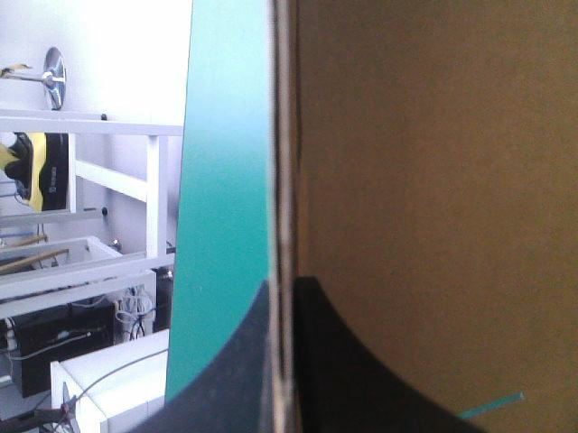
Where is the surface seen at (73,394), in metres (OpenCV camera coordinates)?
(-0.585, 0.556, 1.247)

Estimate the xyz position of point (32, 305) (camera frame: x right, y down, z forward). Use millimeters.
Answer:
(-750, 332, 1342)

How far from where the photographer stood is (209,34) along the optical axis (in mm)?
451

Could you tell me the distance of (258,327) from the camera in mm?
90

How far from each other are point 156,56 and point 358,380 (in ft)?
5.47

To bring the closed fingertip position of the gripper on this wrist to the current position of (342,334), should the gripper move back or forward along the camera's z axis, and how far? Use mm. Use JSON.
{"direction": "back", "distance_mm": 33}

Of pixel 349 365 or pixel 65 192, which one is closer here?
pixel 349 365

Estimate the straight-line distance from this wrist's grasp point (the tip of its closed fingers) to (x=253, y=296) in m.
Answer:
0.34

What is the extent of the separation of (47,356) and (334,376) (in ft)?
5.60

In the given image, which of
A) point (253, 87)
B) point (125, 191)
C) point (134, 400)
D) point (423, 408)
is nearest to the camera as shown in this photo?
point (423, 408)

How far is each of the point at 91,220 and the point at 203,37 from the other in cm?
185.9

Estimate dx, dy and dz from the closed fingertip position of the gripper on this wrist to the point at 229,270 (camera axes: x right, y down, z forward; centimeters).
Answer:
(-6.0, 4.8, 34.8)

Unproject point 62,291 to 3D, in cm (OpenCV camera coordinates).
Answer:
(-69.5, 30.6, 140.8)

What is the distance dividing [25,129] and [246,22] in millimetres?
1020

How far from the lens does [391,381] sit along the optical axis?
71mm

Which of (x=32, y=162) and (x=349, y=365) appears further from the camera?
(x=32, y=162)

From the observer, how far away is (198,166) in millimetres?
490

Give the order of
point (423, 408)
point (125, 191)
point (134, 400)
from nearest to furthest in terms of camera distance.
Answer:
point (423, 408) < point (134, 400) < point (125, 191)

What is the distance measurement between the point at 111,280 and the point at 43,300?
213mm

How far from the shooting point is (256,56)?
0.41 m

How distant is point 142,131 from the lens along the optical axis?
1446 mm

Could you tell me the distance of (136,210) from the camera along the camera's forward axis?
1.79m

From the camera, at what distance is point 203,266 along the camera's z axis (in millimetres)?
504

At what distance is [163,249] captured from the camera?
1.59 meters

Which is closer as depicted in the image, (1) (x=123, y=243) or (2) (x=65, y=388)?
(2) (x=65, y=388)

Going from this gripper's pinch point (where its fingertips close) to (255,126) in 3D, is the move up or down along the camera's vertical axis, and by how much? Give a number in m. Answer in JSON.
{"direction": "up", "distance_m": 0.095}

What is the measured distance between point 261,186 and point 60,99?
2.18m
